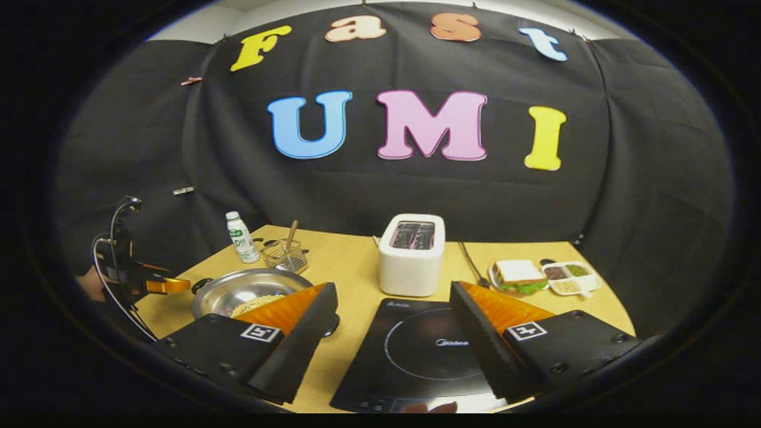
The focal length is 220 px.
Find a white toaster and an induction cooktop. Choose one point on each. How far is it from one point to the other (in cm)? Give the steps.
White toaster: at (411, 254), depth ≈ 37.5 cm
Induction cooktop: at (420, 355), depth ≈ 23.5 cm
Offset in the image plane ≈ 14.7 cm
Depth offset = 37.5 - 23.5 = 14.0 cm
Straight-line distance = √(offset in the image plane² + depth offset²) = √(14.7² + 14.0²) = 20.3 cm
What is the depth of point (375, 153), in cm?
70.0
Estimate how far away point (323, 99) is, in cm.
64.0
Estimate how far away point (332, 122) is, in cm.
67.9
